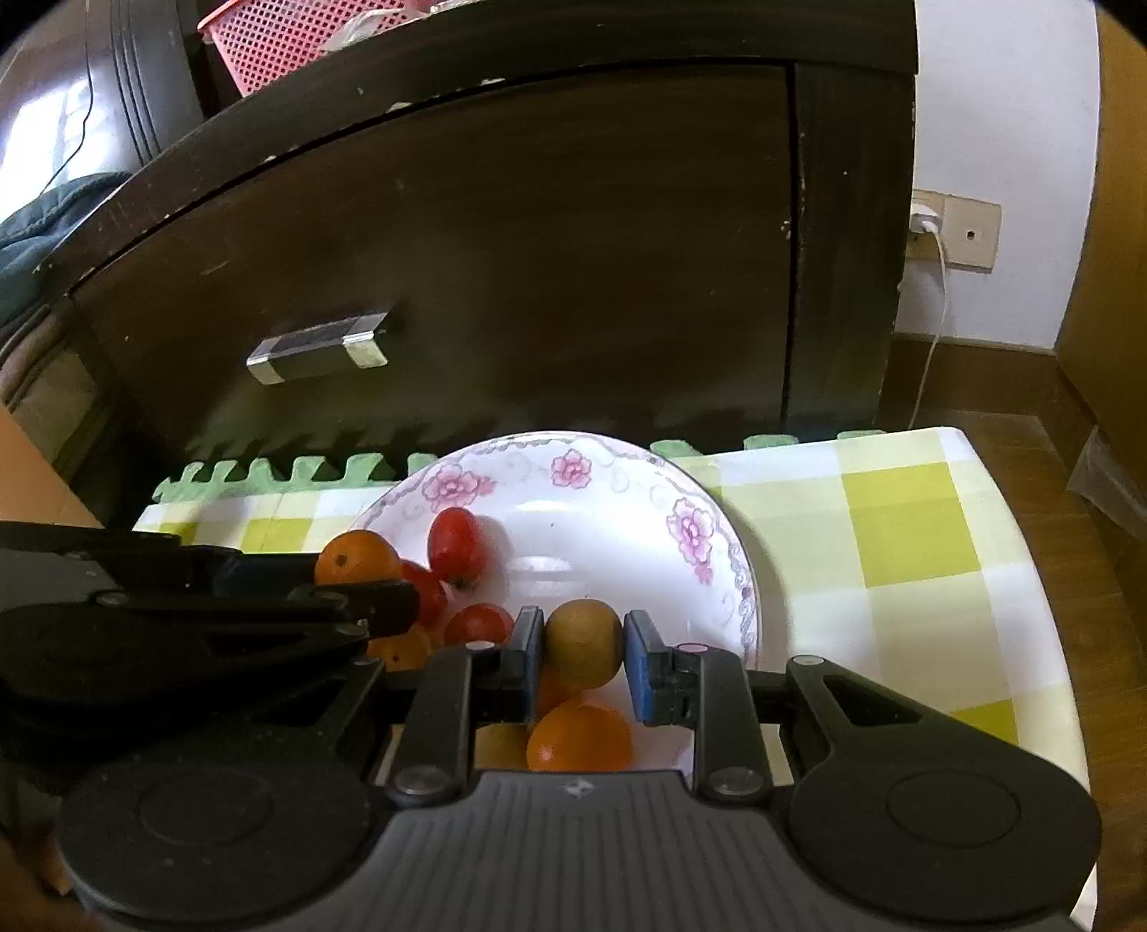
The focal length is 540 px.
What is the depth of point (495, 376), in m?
0.258
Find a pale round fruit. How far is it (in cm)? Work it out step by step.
Pixel: (583, 629)
Edges: (583, 598), (583, 689)
Apparent size = 689 - 598 = 91 px
True size ~ 2.5 cm
Distance from the camera = focal length * true size / apparent size = 540 * 2.5 / 91 = 14.8 cm
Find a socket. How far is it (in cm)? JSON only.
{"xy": [969, 234], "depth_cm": 46.0}
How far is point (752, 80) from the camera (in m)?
0.135
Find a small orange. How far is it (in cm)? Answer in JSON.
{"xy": [579, 735], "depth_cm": 15.1}
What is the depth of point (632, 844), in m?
0.047
